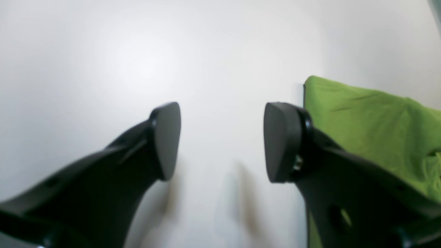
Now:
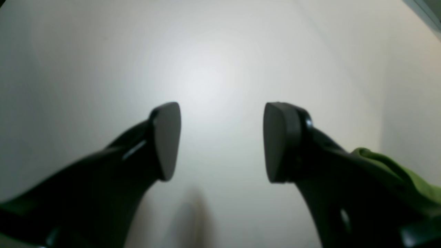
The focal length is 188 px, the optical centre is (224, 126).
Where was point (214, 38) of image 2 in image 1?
out of view
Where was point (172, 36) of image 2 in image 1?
out of view
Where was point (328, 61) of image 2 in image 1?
out of view
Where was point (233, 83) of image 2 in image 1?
[80, 30]
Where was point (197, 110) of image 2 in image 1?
[25, 88]
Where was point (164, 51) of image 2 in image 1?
out of view
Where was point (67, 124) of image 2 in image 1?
out of view
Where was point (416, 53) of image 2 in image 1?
out of view
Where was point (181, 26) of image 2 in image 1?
out of view
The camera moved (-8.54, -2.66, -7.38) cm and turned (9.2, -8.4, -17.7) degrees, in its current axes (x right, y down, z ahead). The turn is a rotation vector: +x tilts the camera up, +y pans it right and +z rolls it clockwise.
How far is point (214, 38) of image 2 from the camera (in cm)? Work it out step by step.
Same point in image 1: out of view, so can't triangulate
Depth ≈ 27.8 cm
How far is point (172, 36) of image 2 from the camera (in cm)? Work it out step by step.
Same point in image 1: out of view, so can't triangulate
Depth ≈ 26.3 cm
